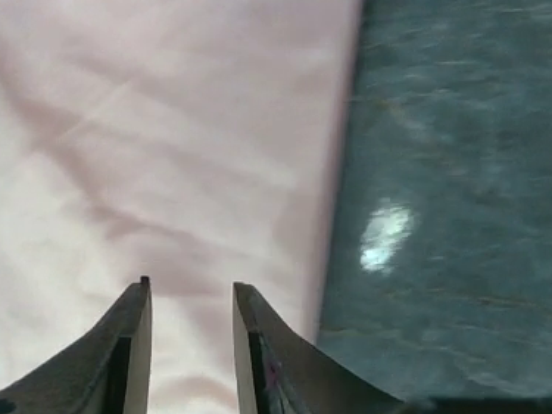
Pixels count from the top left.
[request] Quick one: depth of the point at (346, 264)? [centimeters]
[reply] 22.9 cm.
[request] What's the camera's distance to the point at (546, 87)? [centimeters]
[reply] 21.4 cm.
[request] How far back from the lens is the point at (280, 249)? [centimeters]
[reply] 23.1 cm.
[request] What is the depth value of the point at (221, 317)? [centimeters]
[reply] 23.7 cm.
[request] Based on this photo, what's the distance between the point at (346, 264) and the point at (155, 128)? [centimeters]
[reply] 9.3 cm.
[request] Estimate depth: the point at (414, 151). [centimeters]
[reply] 22.1 cm.
